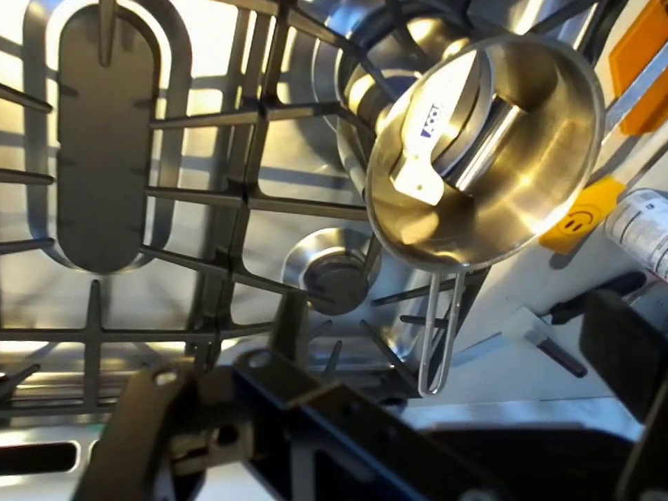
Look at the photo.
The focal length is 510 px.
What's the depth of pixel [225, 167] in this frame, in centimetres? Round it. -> ~45 cm.
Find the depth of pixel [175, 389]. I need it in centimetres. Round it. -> ~10 cm.
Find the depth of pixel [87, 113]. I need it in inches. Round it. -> ~15 in.
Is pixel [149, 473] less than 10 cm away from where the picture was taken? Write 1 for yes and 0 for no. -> 1
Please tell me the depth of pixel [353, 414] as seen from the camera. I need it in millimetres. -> ~91 mm.
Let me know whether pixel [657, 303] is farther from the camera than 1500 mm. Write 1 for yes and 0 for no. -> 0
